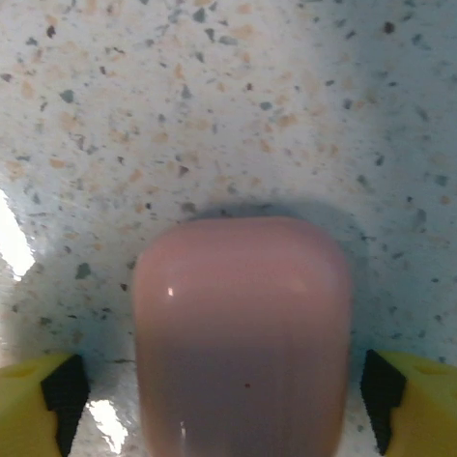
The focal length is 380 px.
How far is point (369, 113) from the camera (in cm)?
8.3
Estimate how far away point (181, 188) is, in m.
0.085
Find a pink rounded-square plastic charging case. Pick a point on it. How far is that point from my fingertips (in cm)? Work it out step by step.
Where the fingertips would meet: pixel (221, 369), depth ≈ 9.3 cm
Pink rounded-square plastic charging case: pixel (241, 299), depth ≈ 6.9 cm
Forward = object depth − fingertip depth = 6.9 − 9.3 = -2.4 cm
Right of the fingertips ≈ 0.3 cm
Down from the fingertips ≈ -2.2 cm
Distance = √(forward² + right² + down²) = √((-2.4)² + 0.3² + (-2.2)²) = 3.3 cm
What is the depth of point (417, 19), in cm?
7.9
